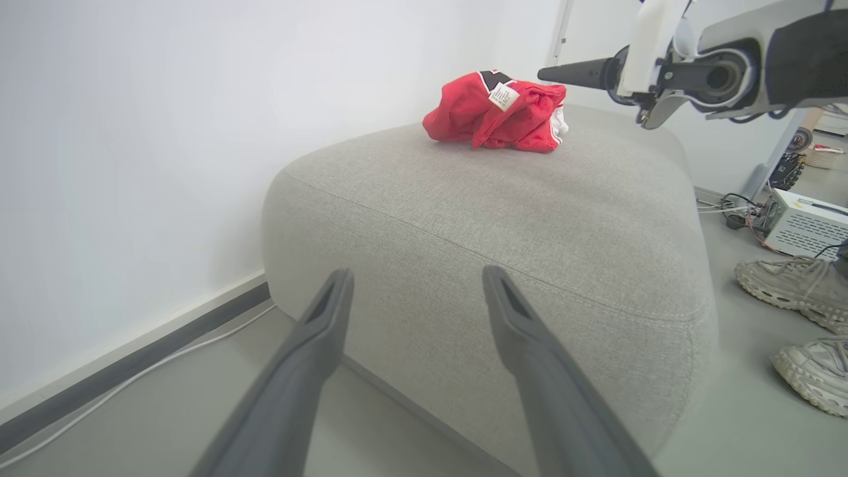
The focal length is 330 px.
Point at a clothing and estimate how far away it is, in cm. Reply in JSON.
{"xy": [499, 111], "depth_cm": 41.2}
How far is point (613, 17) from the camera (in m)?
1.252
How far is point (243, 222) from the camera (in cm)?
59.7
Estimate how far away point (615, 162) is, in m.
0.471
